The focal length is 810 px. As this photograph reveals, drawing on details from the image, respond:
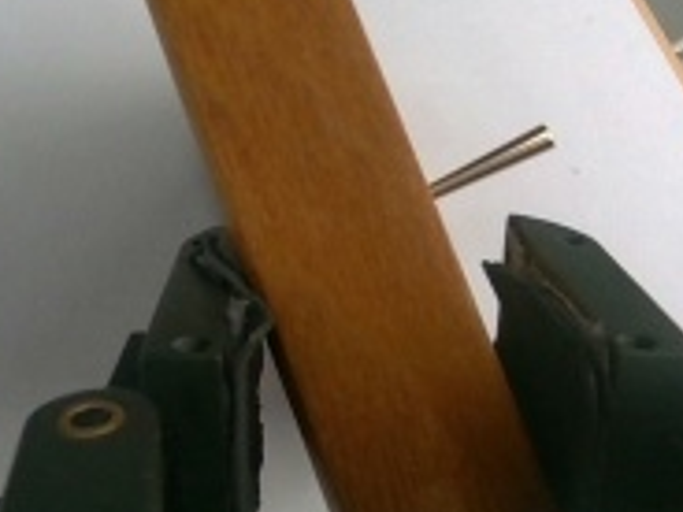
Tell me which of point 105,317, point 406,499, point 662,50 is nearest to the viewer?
point 406,499

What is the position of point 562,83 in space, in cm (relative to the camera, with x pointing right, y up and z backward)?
(9.7, 7.6, -35.8)

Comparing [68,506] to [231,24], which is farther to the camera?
[231,24]

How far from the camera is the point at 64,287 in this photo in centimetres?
19.6

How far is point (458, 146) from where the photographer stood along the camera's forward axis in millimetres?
301

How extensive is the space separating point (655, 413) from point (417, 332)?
0.083ft

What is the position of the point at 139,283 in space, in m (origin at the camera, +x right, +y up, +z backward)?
(-0.052, -0.007, -0.208)

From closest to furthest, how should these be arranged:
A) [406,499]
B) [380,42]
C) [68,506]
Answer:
[68,506] < [406,499] < [380,42]

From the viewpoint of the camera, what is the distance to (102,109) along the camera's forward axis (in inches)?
8.64

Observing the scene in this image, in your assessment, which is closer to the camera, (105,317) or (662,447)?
(662,447)

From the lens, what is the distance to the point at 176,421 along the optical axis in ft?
0.244

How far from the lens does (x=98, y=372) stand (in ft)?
0.634

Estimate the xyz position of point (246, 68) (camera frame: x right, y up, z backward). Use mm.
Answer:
(-11, 22, -93)

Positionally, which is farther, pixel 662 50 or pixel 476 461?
pixel 662 50

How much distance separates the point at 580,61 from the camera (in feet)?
1.231

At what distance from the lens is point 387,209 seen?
91mm

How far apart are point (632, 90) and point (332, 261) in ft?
1.136

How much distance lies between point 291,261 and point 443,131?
0.219 metres

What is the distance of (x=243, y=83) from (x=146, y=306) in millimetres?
125

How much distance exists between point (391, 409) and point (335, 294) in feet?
0.045

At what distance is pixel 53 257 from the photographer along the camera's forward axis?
0.197m

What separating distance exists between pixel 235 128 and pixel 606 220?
0.274 metres

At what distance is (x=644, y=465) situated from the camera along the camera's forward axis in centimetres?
7.7
